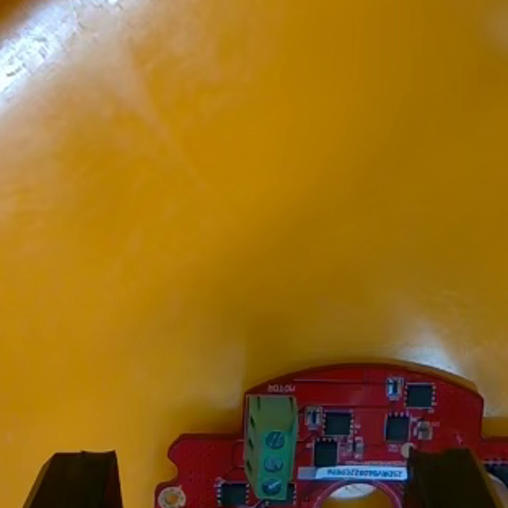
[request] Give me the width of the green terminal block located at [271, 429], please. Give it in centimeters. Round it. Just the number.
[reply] 1
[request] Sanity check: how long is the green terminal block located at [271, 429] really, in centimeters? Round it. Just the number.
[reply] 2
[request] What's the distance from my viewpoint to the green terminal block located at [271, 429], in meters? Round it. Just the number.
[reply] 0.13
